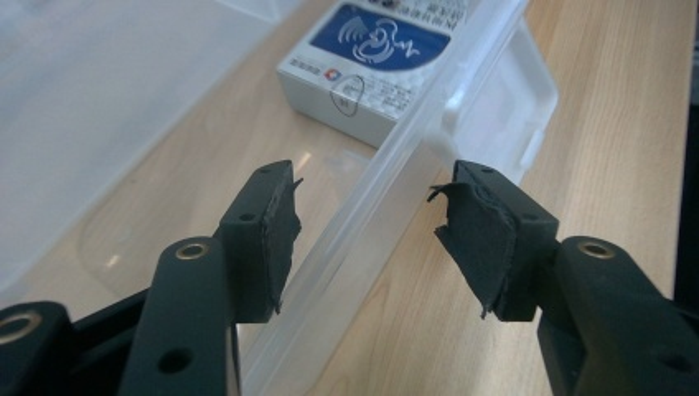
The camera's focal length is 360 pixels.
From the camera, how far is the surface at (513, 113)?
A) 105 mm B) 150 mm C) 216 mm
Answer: B) 150 mm
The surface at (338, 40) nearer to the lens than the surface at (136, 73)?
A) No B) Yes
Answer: B) Yes
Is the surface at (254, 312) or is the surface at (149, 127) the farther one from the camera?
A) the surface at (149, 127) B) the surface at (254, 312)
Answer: A) the surface at (149, 127)
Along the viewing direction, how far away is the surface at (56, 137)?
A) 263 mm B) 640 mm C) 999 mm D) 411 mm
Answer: A) 263 mm
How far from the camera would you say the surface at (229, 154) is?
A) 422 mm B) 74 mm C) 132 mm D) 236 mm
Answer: D) 236 mm
